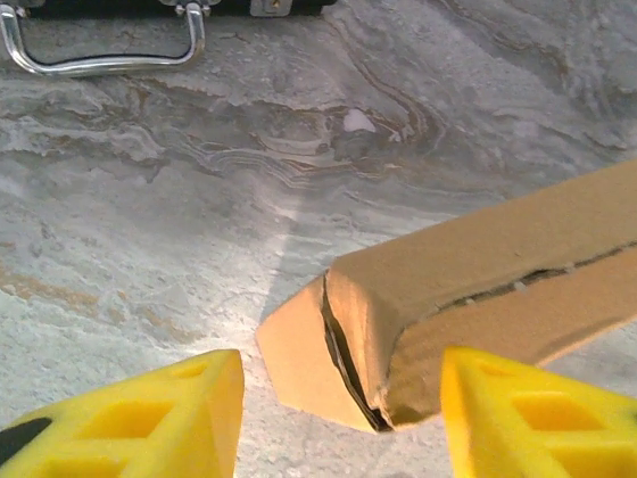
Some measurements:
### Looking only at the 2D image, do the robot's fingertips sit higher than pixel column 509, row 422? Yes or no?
Yes.

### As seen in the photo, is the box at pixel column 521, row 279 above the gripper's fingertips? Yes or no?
Yes.

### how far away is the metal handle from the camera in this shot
25.4 cm.

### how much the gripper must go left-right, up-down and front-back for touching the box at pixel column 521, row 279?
Right: 4.2 cm, then up: 1.2 cm, then forward: 1.7 cm.

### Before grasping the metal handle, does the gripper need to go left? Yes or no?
Yes.

